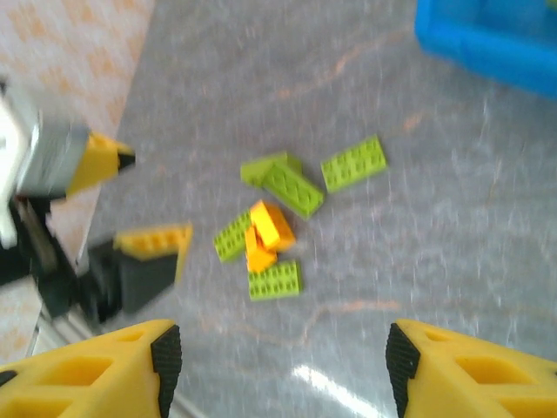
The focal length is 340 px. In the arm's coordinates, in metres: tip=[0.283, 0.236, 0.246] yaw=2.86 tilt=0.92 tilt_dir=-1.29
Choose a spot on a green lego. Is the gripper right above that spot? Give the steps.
Green lego: at (254, 170)
Going straight down, the gripper lands at: (447, 314)
Gap right in the image ≈ -0.171 m
Gap up in the image ≈ 0.151 m
Image right, in the arm's axes = (cos(yaw), sin(yaw)) = (cos(2.86), sin(2.86)) = (-0.961, 0.278)
Image up, in the arm's axes = (-sin(yaw), cos(yaw)) = (-0.278, -0.961)
Move = gap right * image right + gap up * image up = -0.171 * (-0.961, 0.278) + 0.151 * (-0.278, -0.961) = (0.122, -0.193) m
Goal = tip + move = (0.283, 0.236) + (0.122, -0.193) = (0.405, 0.043) m
Length of the move = sqrt(0.122^2 + (-0.193)^2) = 0.228 m
Lined up (within 0.02 m)? 0.228 >= 0.02, so no
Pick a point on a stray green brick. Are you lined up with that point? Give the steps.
Stray green brick: at (291, 187)
Going straight down, the gripper lands at: (447, 314)
Gap right in the image ≈ -0.129 m
Gap up in the image ≈ 0.125 m
Image right, in the arm's axes = (cos(yaw), sin(yaw)) = (cos(2.86), sin(2.86)) = (-0.961, 0.278)
Image up, in the arm's axes = (-sin(yaw), cos(yaw)) = (-0.278, -0.961)
Move = gap right * image right + gap up * image up = -0.129 * (-0.961, 0.278) + 0.125 * (-0.278, -0.961) = (0.089, -0.156) m
Goal = tip + move = (0.283, 0.236) + (0.089, -0.156) = (0.372, 0.080) m
Length of the move = sqrt(0.089^2 + (-0.156)^2) = 0.180 m
Lined up (within 0.02 m)? 0.180 >= 0.02, so no
